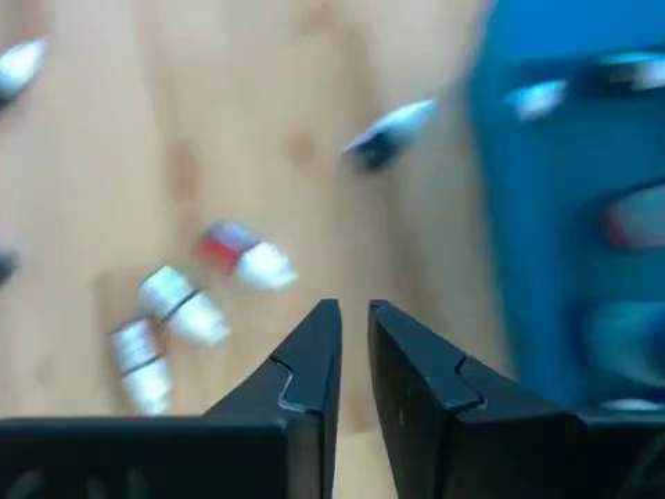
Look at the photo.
### Give the 3D coordinates of the bottle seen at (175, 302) relative to the camera origin, in metres, with the axis convention x right, y up, z forward.
(-0.073, -0.027, 0.226)

